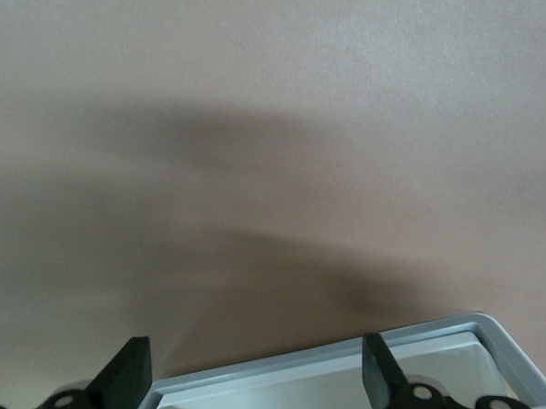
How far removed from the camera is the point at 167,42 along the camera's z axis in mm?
217

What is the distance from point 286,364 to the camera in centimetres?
27.1

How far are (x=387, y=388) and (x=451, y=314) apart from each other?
17.8 cm

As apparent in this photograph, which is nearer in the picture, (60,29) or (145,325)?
(60,29)

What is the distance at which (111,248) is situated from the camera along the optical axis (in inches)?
10.60

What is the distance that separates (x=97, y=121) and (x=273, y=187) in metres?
0.124

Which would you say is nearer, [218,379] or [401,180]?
[401,180]

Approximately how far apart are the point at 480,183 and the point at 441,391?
0.507ft

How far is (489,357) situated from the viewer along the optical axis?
22.9 cm

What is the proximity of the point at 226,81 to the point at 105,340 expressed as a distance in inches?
9.29

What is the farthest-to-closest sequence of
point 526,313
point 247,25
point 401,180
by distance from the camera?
point 526,313 > point 401,180 > point 247,25

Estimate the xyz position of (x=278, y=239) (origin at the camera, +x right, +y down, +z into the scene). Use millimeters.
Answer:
(4, 25, 253)

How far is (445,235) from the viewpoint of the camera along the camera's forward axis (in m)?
0.240

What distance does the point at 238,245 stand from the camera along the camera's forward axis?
0.847 ft

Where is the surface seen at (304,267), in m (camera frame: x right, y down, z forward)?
(0.023, 0.046, 0.259)

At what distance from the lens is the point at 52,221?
0.874 feet

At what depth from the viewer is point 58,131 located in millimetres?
242

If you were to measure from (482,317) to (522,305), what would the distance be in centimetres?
3.3

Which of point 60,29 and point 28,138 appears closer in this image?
point 60,29

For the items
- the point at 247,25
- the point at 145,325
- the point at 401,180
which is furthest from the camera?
the point at 145,325

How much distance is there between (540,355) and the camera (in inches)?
10.40

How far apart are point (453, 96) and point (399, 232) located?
0.303ft

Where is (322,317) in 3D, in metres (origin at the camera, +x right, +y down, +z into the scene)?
(0.038, 0.087, 0.272)
